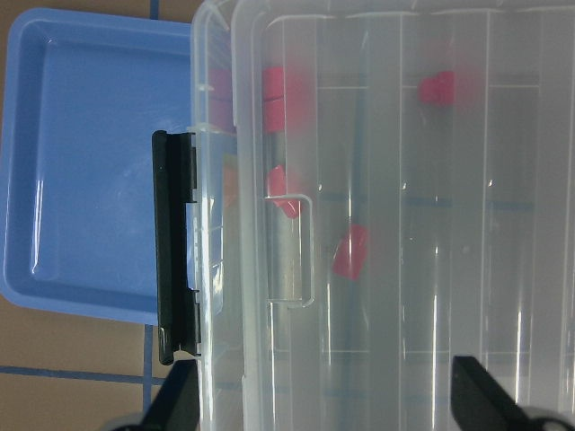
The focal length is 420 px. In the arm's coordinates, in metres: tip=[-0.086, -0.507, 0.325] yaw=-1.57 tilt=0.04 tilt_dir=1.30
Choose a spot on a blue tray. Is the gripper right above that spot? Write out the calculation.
Blue tray: at (96, 81)
Where the gripper would land: (311, 239)
Error right in the image: about -0.245 m
Error up in the image: about 0.183 m
Image right, in the arm's axes = (cos(yaw), sin(yaw)) = (cos(-1.57), sin(-1.57)) = (0.001, -1.000)
Image up, in the arm's axes = (-sin(yaw), cos(yaw)) = (1.000, 0.001)
Move = error right * image right + error up * image up = -0.245 * (0.001, -1.000) + 0.183 * (1.000, 0.001) = (0.183, 0.245) m
Target = tip + move = (-0.086, -0.507) + (0.183, 0.245) = (0.097, -0.262) m
Length of the move = sqrt(0.183^2 + 0.245^2) = 0.306 m
Lined up (within 0.02 m)? 0.306 >= 0.02, so no
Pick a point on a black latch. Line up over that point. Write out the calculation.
Black latch: at (172, 150)
Where the gripper would land: (311, 239)
Error right in the image: about -0.106 m
Error up in the image: about 0.093 m
Image right, in the arm's axes = (cos(yaw), sin(yaw)) = (cos(-1.57), sin(-1.57)) = (0.001, -1.000)
Image up, in the arm's axes = (-sin(yaw), cos(yaw)) = (1.000, 0.001)
Move = error right * image right + error up * image up = -0.106 * (0.001, -1.000) + 0.093 * (1.000, 0.001) = (0.093, 0.106) m
Target = tip + move = (-0.086, -0.507) + (0.093, 0.106) = (0.007, -0.401) m
Length of the move = sqrt(0.093^2 + 0.106^2) = 0.141 m
Lined up before moving (within 0.02 m)? 0.141 >= 0.02, so no
